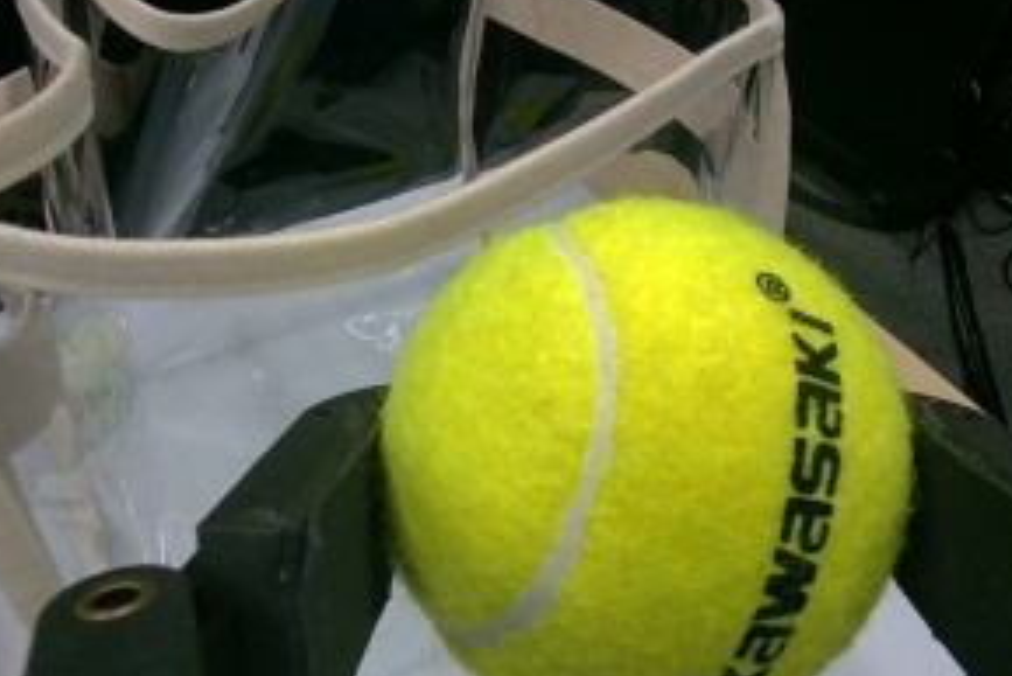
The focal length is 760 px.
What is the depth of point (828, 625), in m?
0.078
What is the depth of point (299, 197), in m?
0.414
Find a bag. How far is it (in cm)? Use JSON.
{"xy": [183, 215], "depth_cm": 33.0}
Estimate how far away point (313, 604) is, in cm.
6.9
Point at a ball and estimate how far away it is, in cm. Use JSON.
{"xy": [649, 481], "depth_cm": 6.9}
